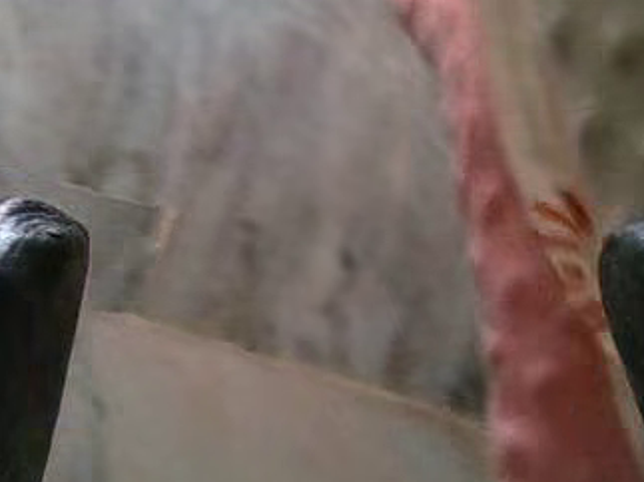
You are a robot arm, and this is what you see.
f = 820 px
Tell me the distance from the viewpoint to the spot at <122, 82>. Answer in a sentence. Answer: The distance between the camera and the spot at <122, 82> comes out to 765 millimeters.
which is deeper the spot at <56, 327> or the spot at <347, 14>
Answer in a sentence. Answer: Of the spot at <56, 327> and the spot at <347, 14>, the more remote from the camera is the spot at <347, 14>.
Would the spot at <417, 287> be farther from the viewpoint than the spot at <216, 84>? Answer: no
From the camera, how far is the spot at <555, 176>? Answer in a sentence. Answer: From the lens, the spot at <555, 176> is about 173 millimeters away.
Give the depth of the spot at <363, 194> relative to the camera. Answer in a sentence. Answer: The estimated depth of the spot at <363, 194> from the camera is 659 millimeters.
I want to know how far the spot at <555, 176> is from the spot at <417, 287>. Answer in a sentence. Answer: The spot at <555, 176> and the spot at <417, 287> sit about 444 millimeters from each other.
